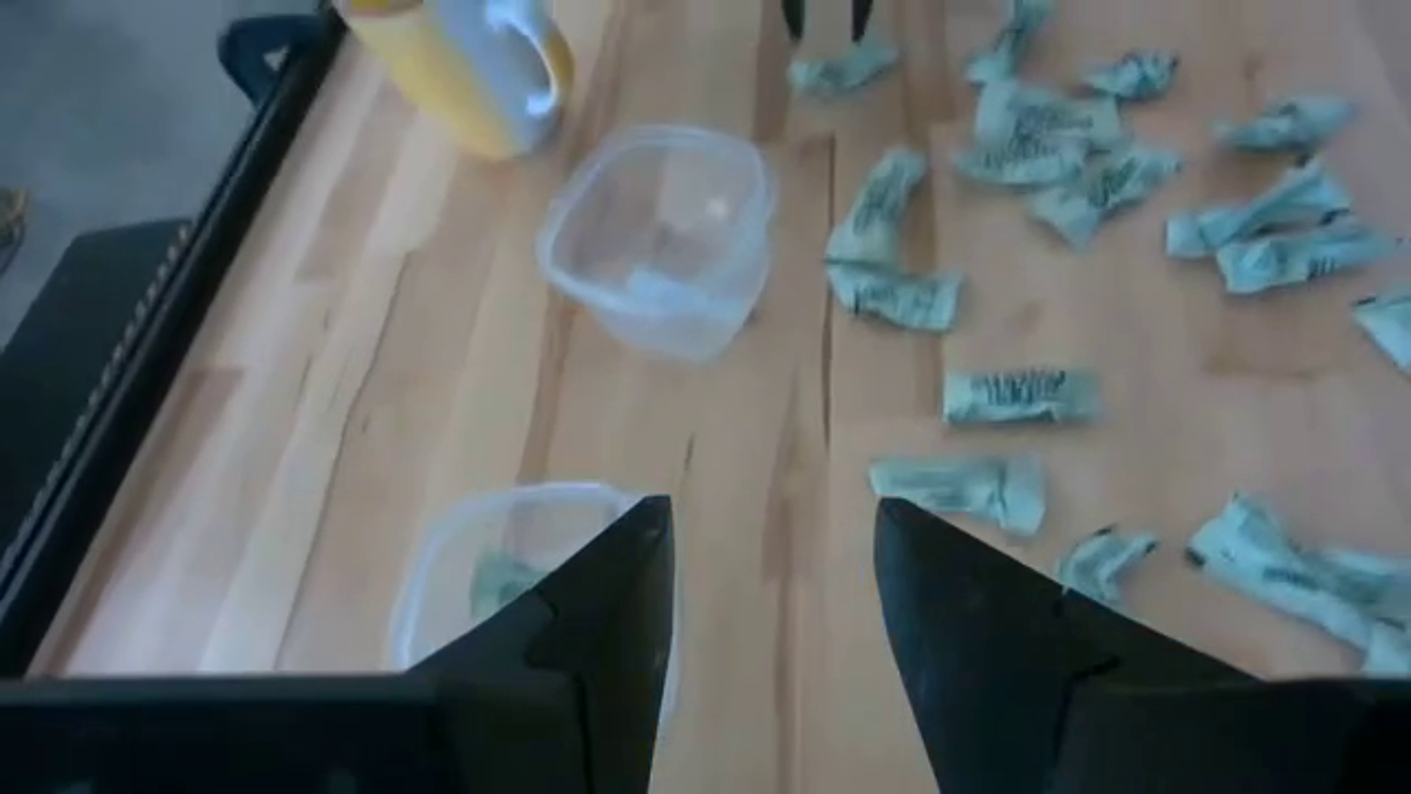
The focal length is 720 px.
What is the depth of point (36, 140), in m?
2.443
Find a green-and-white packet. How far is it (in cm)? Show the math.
Pixel: (986, 486)
Endpoints: (878, 496), (1043, 496)
Size in the image = 1043 − 878 = 165 px
Actual size ≈ 5.4 cm
Distance from the camera = focal length × actual size ÷ size in the image = 720 × 5.4 ÷ 165 = 23.6 cm
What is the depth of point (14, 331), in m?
1.975
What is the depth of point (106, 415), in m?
0.365
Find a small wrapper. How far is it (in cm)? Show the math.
Pixel: (1046, 393)
Endpoints: (942, 397), (1098, 394)
Size in the image = √((1098 − 942)² + (397 − 394)²) = 156 px
Actual size ≈ 5.4 cm
Distance from the camera = focal length × actual size ÷ size in the image = 720 × 5.4 ÷ 156 = 24.9 cm
